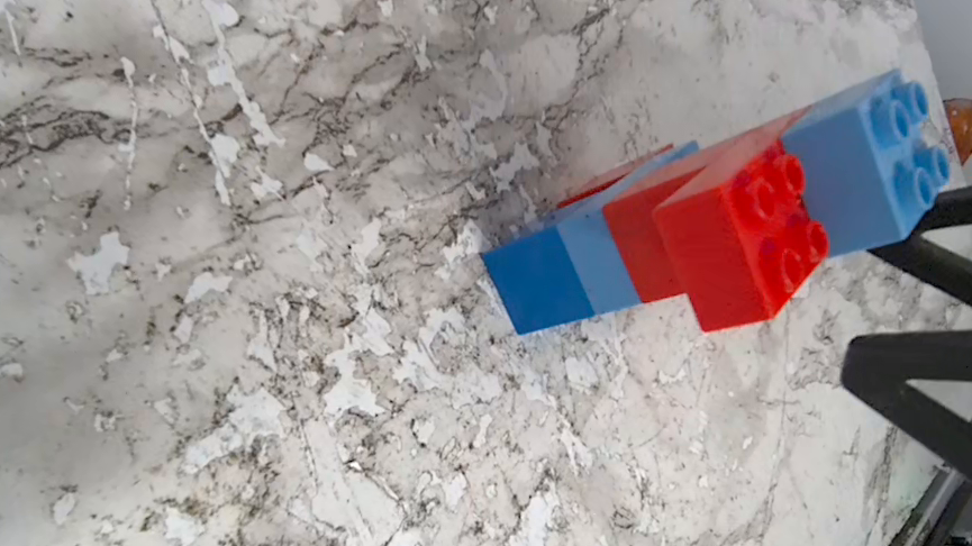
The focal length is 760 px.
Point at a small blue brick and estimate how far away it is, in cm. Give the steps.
Location: (873, 172)
Endpoints: (842, 90), (901, 239)
Size in the image = sqrt((901 - 842)^2 + (239 - 90)^2) = 160 px
Real size: about 3.3 cm
Distance = focal length * real size / size in the image = 760 * 3.3 / 160 = 15.7 cm
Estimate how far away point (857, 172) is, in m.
0.17
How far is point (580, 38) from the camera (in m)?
0.33
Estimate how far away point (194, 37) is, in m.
0.22
